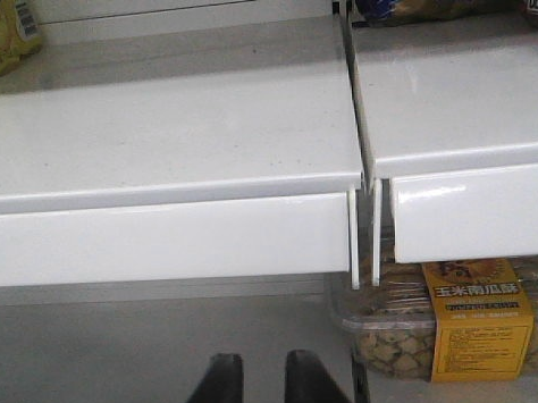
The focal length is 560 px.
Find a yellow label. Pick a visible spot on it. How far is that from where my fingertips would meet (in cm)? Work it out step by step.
Where the fingertips would meet: at (260, 395), depth: about 12.0 cm
Yellow label: at (470, 324), depth: about 43.9 cm
Forward = object depth - fingertip depth = 43.9 - 12.0 = 31.9 cm
Right of the fingertips: about 16.4 cm
Down from the fingertips: about 2.4 cm
Total distance = sqrt(forward^2 + right^2 + down^2) = sqrt(31.9^2 + 16.4^2 + 2.4^2) = 35.9 cm
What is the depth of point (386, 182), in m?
0.19
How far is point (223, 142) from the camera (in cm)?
24.3
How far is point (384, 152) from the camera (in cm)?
19.3
